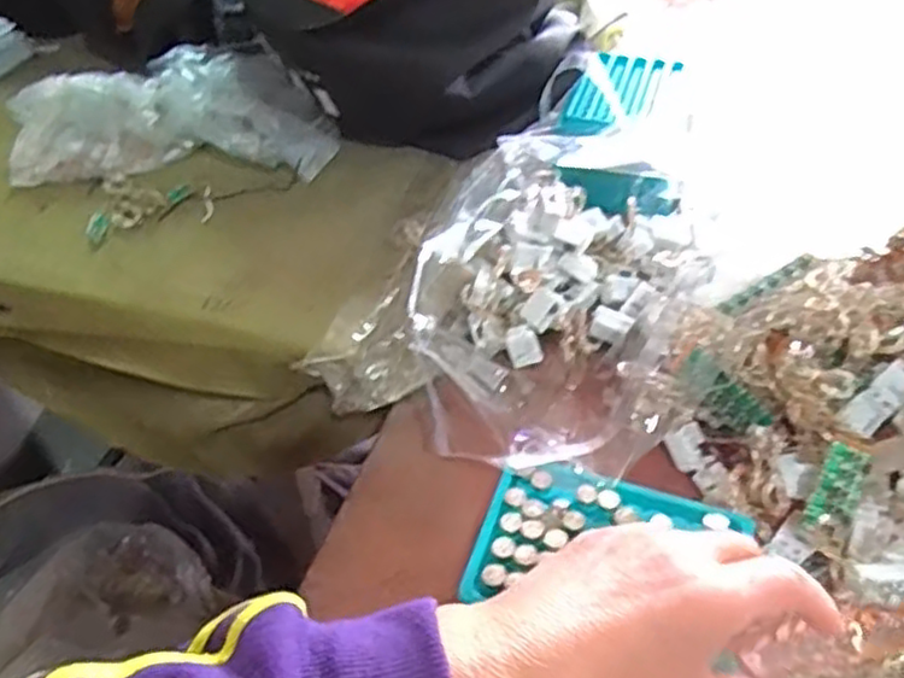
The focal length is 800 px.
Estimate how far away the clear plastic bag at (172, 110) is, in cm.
67.8
